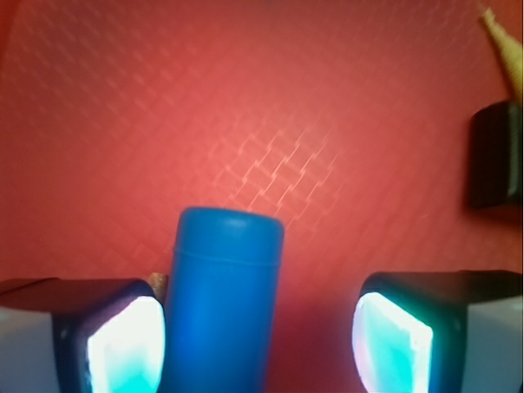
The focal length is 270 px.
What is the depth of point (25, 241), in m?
0.107
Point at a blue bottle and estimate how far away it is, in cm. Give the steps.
Pixel: (228, 250)
Endpoints: (168, 297), (273, 311)
Span in pixels = √((273 − 168)² + (311 − 297)²) = 106 px
True span ≈ 3.3 cm
Depth = focal length × true span / span in pixels = 270 × 3.3 / 106 = 8.4 cm
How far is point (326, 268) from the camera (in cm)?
11.3
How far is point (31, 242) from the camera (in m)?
0.107
